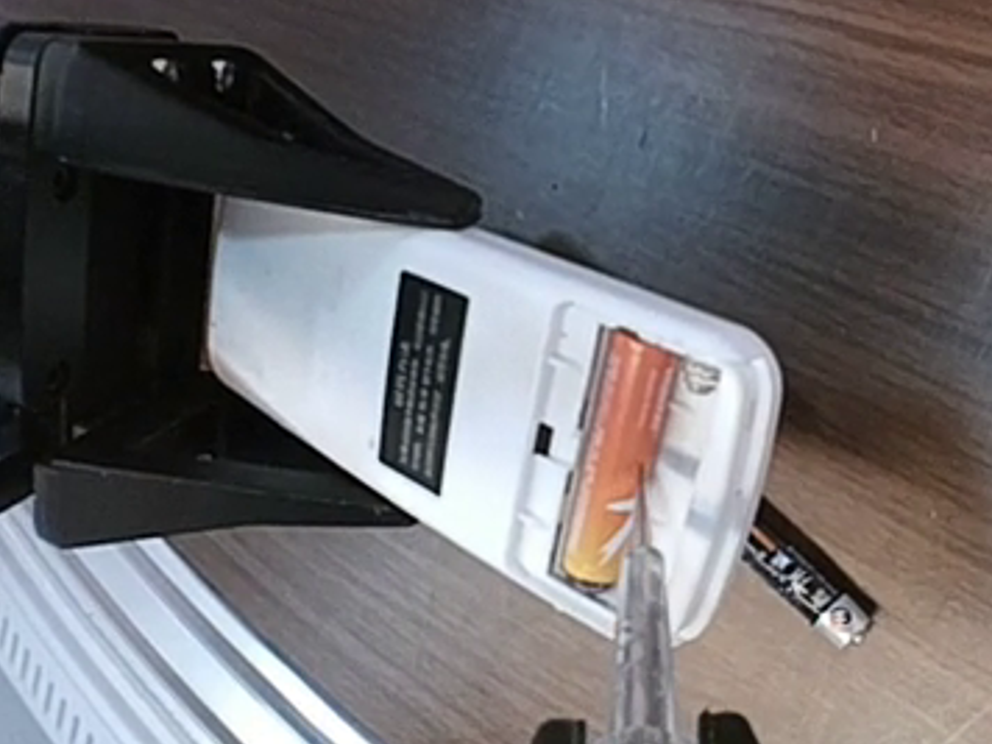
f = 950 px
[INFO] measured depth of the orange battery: 13.9 cm
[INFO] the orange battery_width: 1.1 cm
